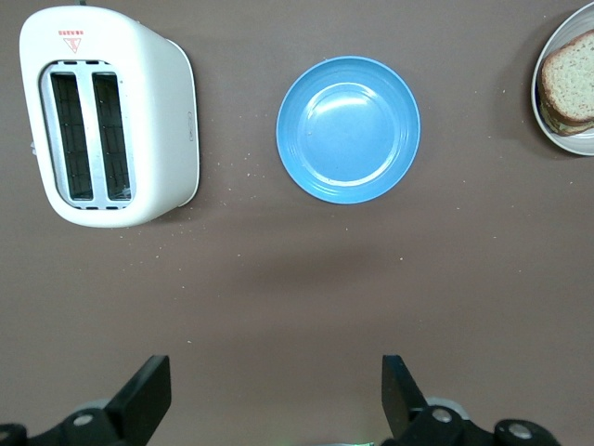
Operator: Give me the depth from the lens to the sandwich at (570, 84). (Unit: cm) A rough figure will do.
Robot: 46 cm
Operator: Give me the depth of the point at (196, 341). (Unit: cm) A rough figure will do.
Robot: 61 cm
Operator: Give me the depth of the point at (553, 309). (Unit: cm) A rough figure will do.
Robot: 58 cm
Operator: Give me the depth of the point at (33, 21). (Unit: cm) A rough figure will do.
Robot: 34 cm
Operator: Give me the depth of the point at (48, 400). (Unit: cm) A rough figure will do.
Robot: 64 cm
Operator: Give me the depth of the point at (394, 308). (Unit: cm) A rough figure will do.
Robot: 59 cm
